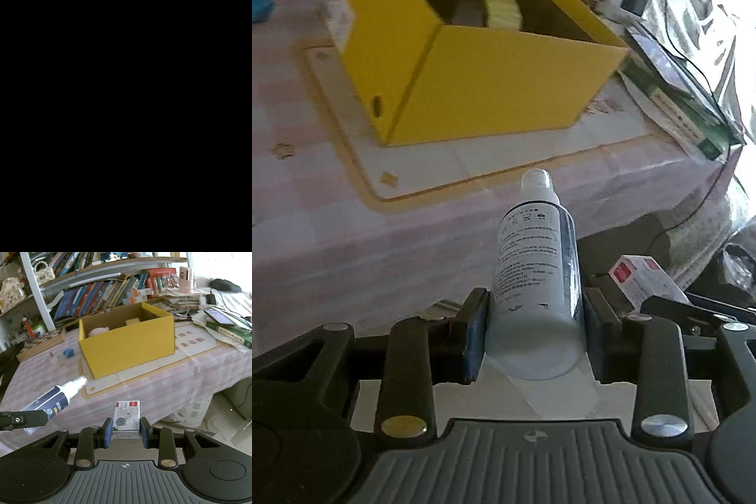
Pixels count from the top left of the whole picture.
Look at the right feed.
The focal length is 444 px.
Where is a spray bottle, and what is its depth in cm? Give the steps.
Location: (536, 274)
Endpoints: (494, 270), (580, 279)
Span in pixels = √((580 − 494)² + (279 − 270)²) = 86 px
Actual span ≈ 2.8 cm
Depth = focal length × actual span ÷ span in pixels = 444 × 2.8 ÷ 86 = 14.5 cm
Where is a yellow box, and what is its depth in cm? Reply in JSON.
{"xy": [455, 49], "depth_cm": 29.4}
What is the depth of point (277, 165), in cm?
27.5
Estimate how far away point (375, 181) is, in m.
0.314
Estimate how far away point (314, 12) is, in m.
0.408
